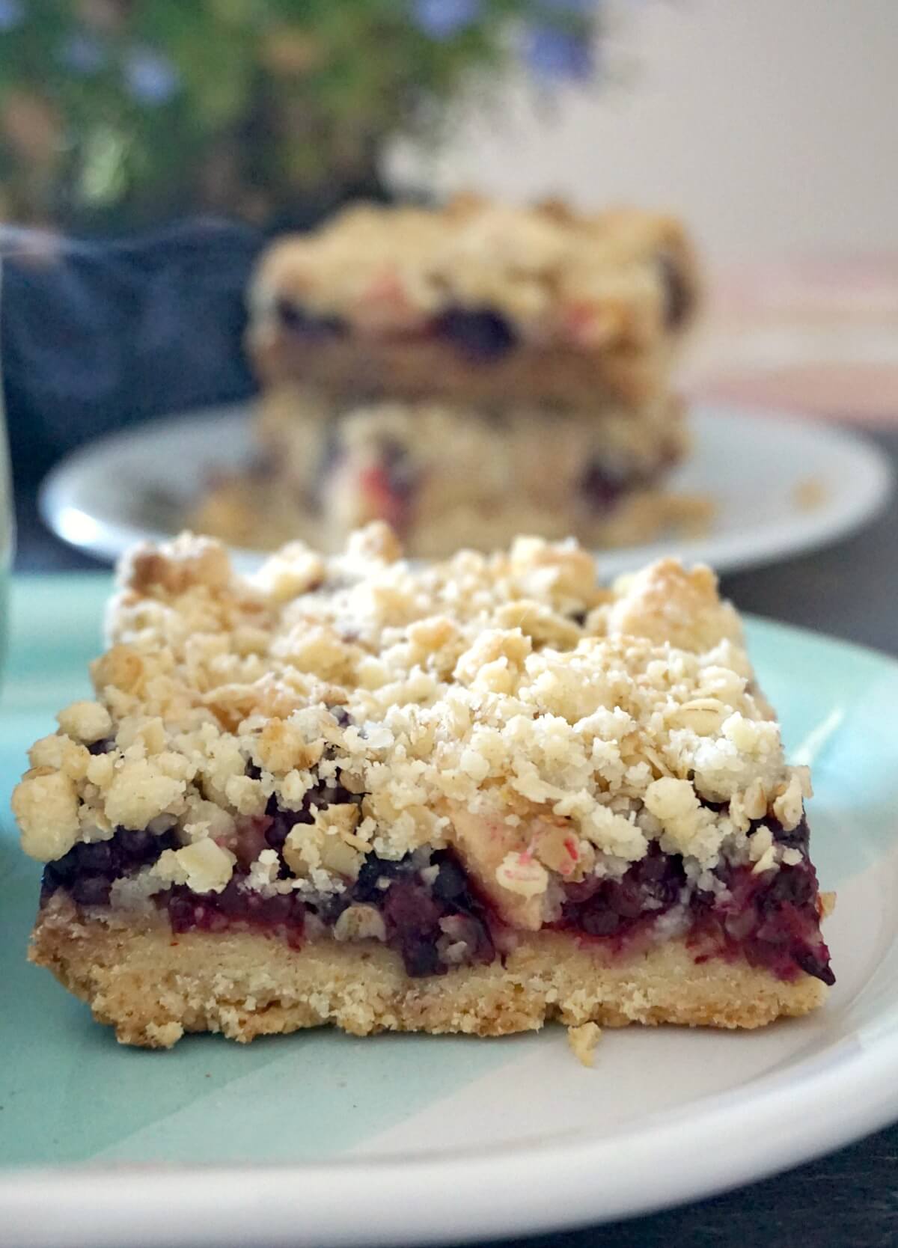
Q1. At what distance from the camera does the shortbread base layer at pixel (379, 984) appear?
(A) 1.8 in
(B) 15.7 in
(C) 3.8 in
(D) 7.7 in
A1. (D)

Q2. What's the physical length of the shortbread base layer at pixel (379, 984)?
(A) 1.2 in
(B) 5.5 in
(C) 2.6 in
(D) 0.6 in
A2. (C)

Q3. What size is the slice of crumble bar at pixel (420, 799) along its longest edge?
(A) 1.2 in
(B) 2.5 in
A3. (B)

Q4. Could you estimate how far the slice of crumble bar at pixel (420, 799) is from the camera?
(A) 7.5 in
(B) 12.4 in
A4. (A)

